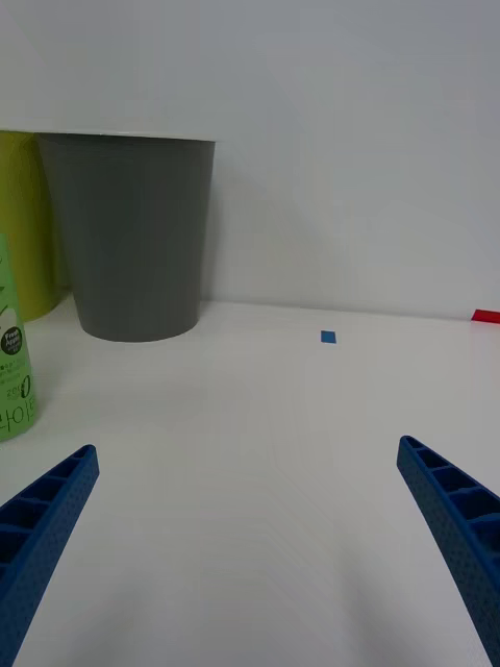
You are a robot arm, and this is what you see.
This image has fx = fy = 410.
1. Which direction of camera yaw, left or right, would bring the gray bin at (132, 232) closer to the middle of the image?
left
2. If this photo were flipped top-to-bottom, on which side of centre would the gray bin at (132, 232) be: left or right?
left
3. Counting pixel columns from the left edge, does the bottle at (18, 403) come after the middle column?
no
